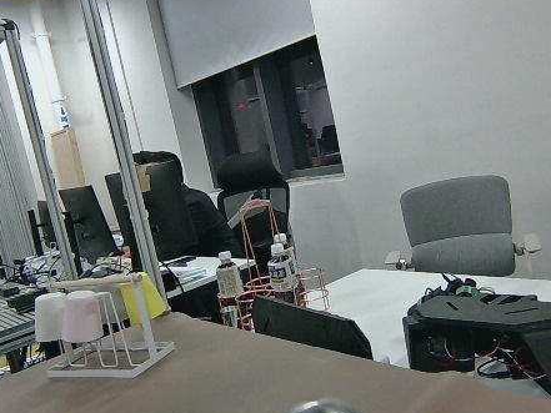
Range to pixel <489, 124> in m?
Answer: It's 2.65 m away.
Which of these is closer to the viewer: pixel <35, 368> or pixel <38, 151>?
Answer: Pixel <35, 368> is in front.
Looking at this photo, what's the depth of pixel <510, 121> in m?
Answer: The camera is 2.58 m from pixel <510, 121>.
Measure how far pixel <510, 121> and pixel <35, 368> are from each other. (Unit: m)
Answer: Around 2.19 m, point to point.
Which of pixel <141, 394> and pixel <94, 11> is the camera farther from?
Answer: Pixel <94, 11> lies farther out.
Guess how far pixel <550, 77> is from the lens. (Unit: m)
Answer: It's roughly 2.41 m from the lens.
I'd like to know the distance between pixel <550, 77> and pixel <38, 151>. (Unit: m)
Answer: approx 2.01 m
